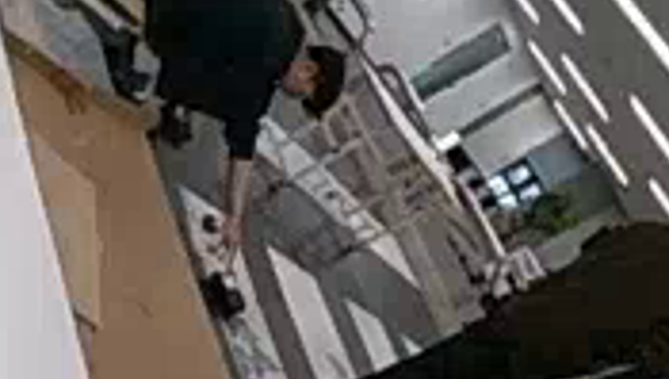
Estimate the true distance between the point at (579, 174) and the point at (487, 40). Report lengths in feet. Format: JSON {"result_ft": 4.8}
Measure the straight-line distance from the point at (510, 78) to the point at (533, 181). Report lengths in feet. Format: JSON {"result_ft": 3.0}
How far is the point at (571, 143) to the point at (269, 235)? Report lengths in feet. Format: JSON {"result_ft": 13.8}
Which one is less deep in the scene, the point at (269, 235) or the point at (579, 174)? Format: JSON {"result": "point at (269, 235)"}
